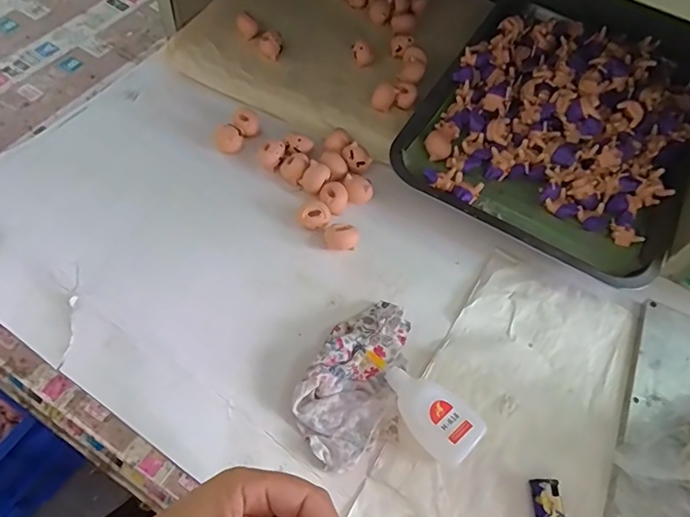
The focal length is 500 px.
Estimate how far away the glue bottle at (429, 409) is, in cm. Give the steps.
Edge pixels: (385, 371), (473, 449)
Physical size ≈ 8.9 cm
Apparent size = √((473 − 385)² + (449 − 371)²) = 118 px
Distance = focal length × physical size / apparent size = 500 × 8.9 / 118 = 37.7 cm
